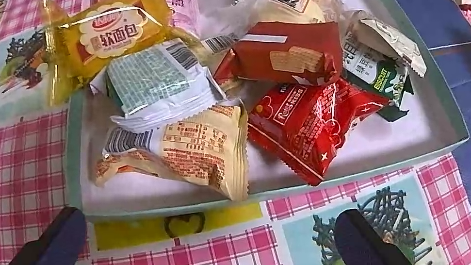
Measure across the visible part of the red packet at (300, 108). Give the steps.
Actual size ~ 5.6 cm
Opposite edges: (273, 88), (345, 140)
Size in the image = sqrt((345 - 273)**2 + (140 - 88)**2) = 89 px
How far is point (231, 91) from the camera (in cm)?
20.1
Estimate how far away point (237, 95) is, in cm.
21.2
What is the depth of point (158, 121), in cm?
14.6
